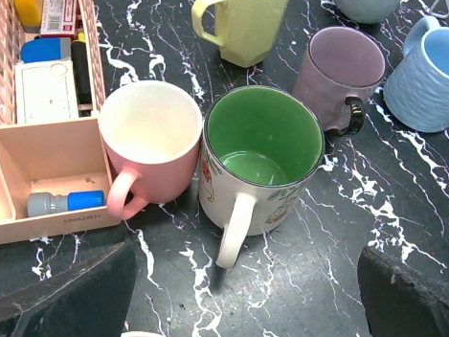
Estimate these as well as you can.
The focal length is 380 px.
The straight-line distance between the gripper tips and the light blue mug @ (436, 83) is 378 millimeters.
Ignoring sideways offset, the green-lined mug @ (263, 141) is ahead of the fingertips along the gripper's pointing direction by 224 millimeters.
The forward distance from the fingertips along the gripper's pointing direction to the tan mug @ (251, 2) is 324 millimeters.
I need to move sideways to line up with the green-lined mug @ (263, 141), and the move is 15 millimeters to the right.
